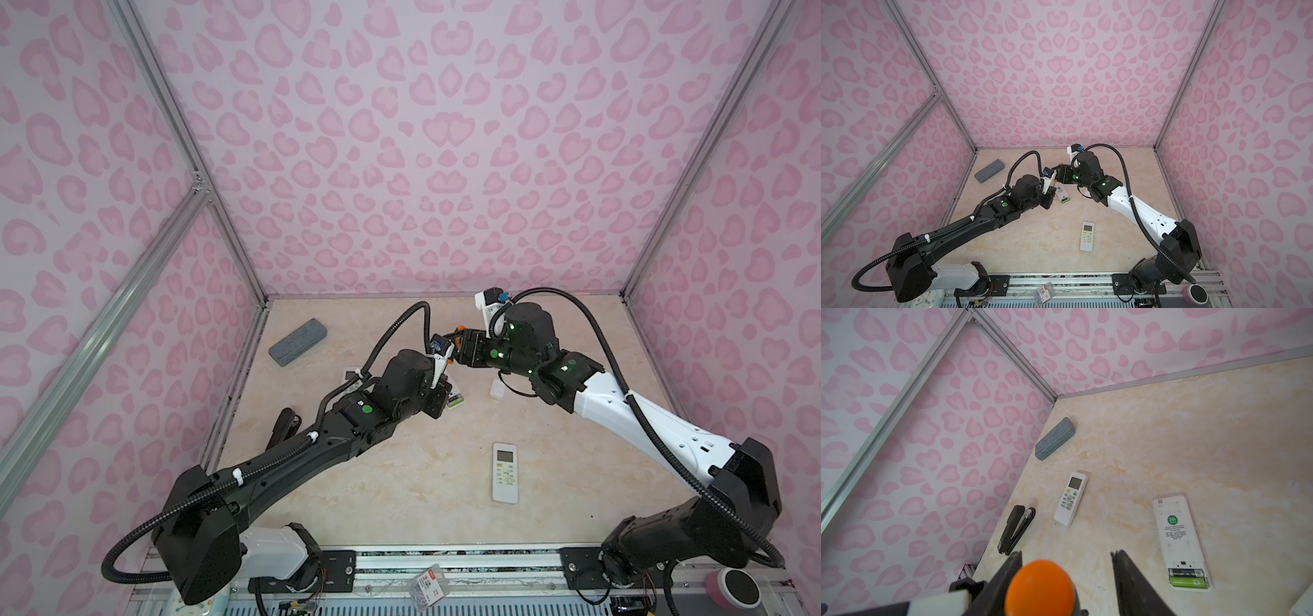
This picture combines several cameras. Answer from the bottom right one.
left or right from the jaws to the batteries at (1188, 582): Right
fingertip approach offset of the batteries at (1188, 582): 84 mm
